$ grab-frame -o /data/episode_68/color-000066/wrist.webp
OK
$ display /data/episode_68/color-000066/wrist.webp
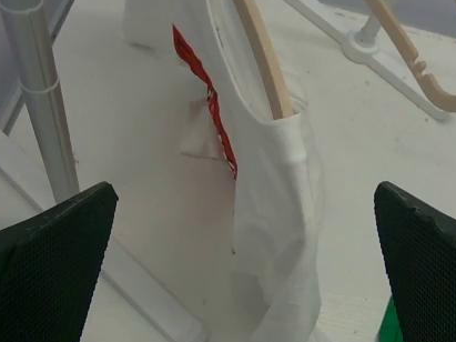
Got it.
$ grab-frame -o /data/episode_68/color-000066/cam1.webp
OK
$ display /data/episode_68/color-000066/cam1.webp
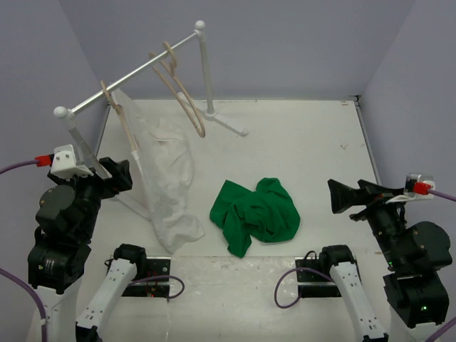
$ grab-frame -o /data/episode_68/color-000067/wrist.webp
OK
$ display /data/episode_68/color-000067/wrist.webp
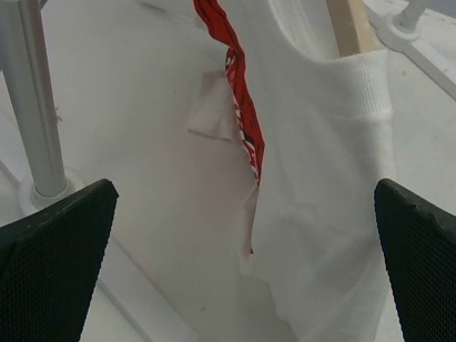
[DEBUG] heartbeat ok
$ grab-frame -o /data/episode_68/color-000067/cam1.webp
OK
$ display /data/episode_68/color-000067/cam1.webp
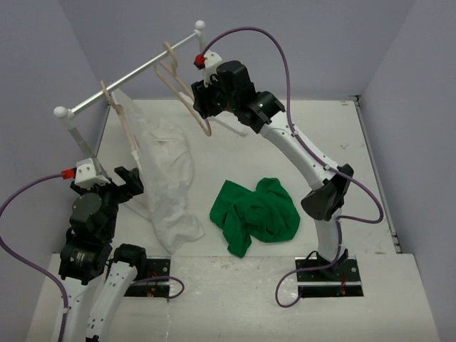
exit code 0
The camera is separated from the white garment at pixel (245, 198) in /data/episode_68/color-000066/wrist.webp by 0.32 meters.
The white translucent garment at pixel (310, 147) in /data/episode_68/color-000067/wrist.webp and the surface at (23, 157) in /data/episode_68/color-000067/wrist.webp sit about 0.32 meters from each other.
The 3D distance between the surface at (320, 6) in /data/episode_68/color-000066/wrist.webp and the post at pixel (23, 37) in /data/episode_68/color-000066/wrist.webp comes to 0.58 meters.
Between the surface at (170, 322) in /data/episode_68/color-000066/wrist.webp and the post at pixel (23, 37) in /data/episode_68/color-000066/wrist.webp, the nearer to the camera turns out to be the post at pixel (23, 37) in /data/episode_68/color-000066/wrist.webp.
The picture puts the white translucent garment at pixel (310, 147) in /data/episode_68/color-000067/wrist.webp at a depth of 0.19 meters.
